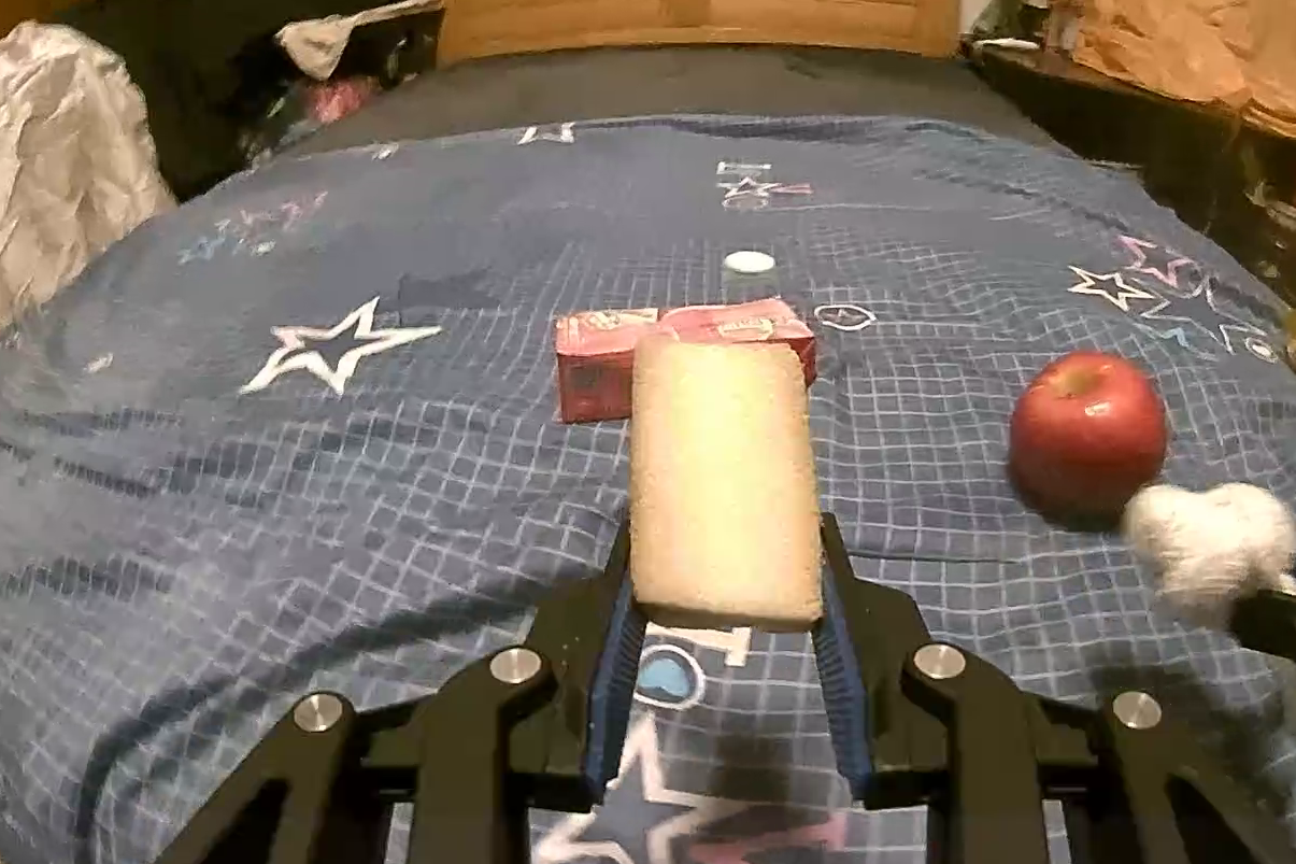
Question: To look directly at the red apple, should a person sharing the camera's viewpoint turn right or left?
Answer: Right

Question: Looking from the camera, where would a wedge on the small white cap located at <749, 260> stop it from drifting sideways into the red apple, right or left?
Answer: Right

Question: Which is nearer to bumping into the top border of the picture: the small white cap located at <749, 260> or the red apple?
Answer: The small white cap

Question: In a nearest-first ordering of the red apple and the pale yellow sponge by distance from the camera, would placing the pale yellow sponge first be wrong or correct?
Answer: Correct

